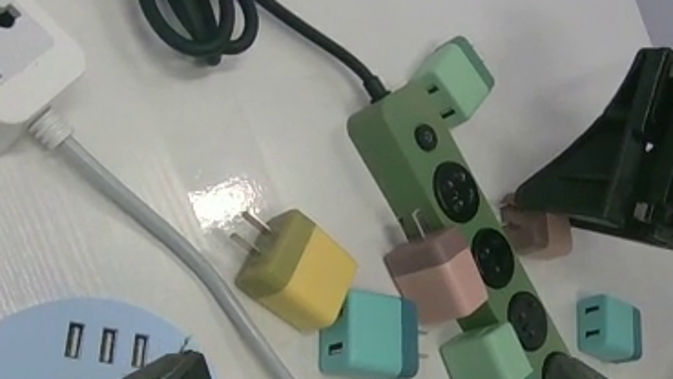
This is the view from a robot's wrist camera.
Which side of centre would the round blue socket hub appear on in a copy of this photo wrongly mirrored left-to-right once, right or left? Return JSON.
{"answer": "right"}
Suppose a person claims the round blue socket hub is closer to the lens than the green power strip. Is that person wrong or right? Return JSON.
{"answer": "right"}
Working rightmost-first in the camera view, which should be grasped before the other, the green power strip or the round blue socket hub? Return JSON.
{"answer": "the green power strip"}
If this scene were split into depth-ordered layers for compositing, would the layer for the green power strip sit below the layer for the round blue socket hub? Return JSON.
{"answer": "yes"}
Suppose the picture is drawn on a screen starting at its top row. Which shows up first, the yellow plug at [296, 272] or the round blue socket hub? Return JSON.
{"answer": "the yellow plug"}
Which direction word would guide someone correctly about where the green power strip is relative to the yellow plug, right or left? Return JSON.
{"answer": "right"}
